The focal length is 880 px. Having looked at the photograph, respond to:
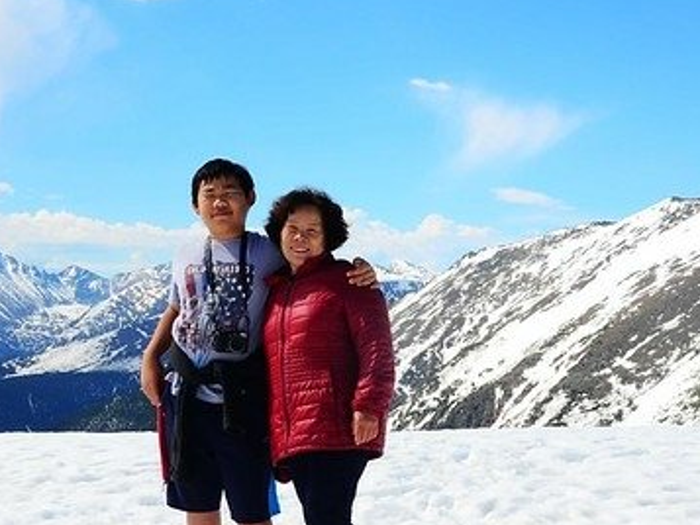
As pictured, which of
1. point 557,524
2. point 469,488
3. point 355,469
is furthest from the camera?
point 469,488

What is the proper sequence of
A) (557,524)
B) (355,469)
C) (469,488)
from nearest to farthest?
(355,469), (557,524), (469,488)

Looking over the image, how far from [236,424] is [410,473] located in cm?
583

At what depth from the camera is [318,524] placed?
618cm

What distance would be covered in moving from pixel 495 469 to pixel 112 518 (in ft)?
16.7

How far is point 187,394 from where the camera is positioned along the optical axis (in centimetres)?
660

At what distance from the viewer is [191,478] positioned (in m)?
6.73

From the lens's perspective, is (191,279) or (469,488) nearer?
(191,279)

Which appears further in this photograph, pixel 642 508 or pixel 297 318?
pixel 642 508

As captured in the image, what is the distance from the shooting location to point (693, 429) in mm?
16059

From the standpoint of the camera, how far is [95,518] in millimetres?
9967

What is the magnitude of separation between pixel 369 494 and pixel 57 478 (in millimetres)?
4699

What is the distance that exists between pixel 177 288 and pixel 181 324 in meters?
0.27

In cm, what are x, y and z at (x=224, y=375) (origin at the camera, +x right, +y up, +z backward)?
(-93, -85, -649)

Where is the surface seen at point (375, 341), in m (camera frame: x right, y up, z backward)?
(0.18, -0.56, -6.10)

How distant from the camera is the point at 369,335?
6.07m

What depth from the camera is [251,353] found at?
21.4 feet

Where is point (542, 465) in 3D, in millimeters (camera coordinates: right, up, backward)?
(2675, -2843, -12057)

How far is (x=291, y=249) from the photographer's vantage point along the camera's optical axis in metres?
6.34

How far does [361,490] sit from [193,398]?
470 cm

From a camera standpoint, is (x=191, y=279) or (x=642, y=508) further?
(x=642, y=508)

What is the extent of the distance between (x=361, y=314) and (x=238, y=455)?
58.6 inches

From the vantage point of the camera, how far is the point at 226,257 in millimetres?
6654
